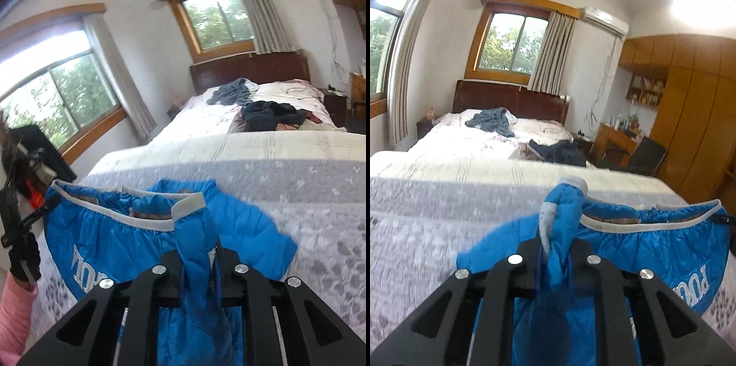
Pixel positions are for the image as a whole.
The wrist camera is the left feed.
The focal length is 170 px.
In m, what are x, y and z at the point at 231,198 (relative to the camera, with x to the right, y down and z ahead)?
(0.102, 0.032, 0.351)

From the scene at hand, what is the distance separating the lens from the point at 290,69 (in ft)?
5.382

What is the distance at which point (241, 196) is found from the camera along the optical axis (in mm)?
360

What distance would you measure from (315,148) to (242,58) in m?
2.291

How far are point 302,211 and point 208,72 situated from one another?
2649 millimetres

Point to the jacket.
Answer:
[109, 233]

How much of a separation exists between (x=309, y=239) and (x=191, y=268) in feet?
0.854

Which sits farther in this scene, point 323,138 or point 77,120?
point 77,120

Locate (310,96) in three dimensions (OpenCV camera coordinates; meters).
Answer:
(1.368, -0.988, 1.341)

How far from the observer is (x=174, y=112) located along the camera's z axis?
2706 millimetres

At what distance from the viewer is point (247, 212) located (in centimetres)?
29.9

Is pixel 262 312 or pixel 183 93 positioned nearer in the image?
pixel 262 312

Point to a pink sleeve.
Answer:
(8, 315)

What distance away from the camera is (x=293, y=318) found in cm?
3.9

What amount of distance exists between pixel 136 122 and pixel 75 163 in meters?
0.931

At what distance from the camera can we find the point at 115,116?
6.490 feet

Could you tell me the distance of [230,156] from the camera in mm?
490

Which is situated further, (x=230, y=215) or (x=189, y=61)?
(x=189, y=61)

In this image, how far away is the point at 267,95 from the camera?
166.2 cm
